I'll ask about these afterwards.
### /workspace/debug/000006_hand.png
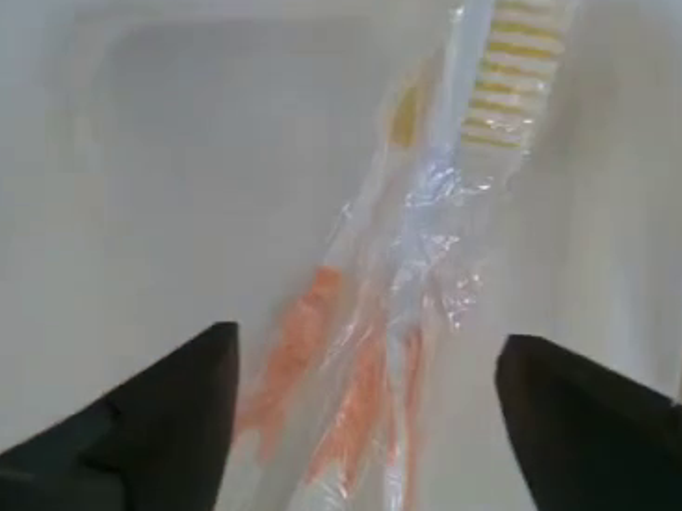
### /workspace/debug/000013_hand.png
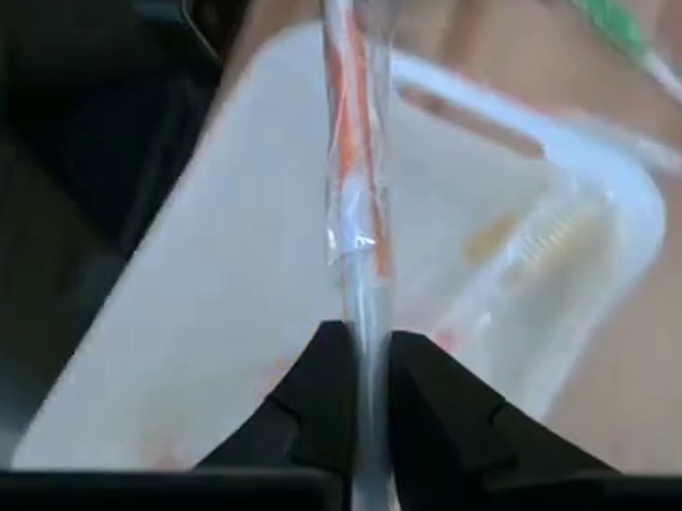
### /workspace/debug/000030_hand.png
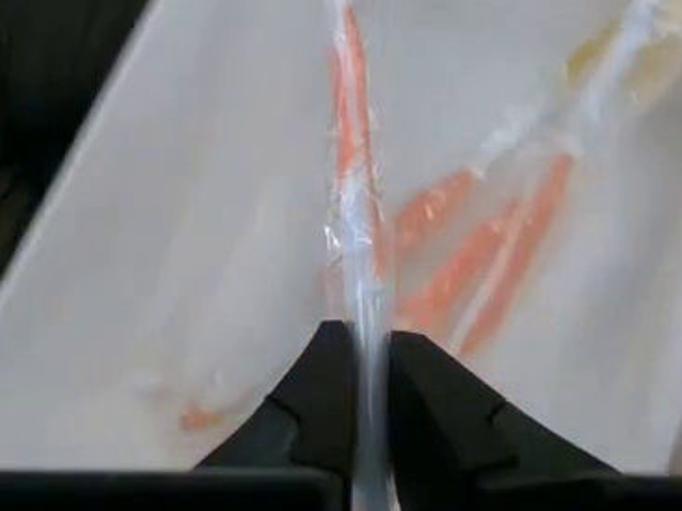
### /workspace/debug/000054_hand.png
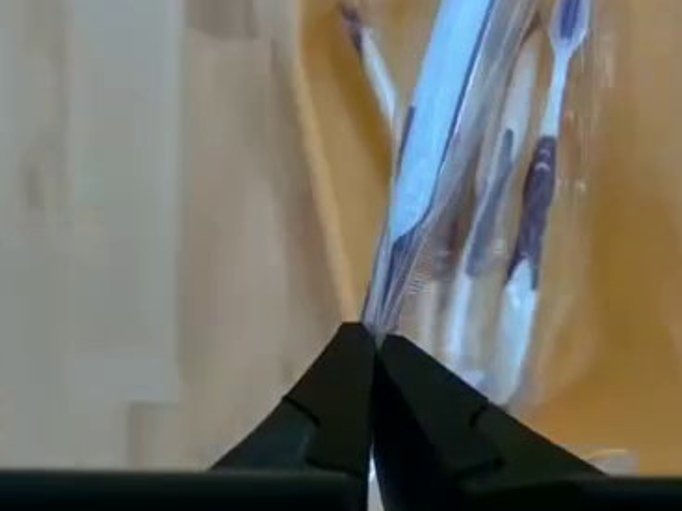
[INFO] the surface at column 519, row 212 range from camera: 9 inches
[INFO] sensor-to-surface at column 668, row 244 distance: 10 inches
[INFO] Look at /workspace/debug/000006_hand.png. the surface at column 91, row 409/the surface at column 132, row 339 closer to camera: the surface at column 91, row 409
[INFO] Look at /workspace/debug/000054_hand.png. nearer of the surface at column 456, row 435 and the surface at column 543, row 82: the surface at column 456, row 435
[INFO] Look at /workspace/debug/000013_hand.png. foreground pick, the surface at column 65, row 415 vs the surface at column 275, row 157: the surface at column 65, row 415
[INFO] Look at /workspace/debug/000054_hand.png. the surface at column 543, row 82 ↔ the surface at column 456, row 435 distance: 8 inches
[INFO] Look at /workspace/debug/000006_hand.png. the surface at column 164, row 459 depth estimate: 3 inches
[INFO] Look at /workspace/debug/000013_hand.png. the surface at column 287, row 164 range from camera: 10 inches
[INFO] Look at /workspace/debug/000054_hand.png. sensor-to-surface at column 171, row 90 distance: 9 inches
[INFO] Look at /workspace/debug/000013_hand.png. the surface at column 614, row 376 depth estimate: 10 inches
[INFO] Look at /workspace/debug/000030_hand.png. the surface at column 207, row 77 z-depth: 8 inches
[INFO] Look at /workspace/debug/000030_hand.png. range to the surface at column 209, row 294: 8 inches
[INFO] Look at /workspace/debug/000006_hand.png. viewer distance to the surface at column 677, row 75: 5 inches
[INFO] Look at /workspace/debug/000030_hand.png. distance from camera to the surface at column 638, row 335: 7 inches
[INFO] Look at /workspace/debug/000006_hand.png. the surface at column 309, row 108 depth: 6 inches
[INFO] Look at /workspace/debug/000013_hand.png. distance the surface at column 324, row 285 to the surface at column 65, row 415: 5 inches
